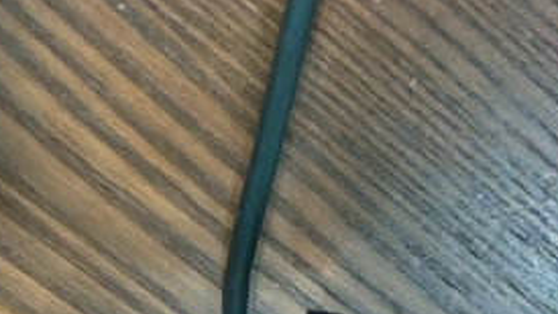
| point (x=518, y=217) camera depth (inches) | 4.2 |
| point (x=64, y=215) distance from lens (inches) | 4.1 |
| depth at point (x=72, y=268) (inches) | 4.2 |
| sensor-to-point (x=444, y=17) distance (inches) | 3.7 |
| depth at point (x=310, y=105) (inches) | 3.9 |
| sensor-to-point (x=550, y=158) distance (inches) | 4.1 |
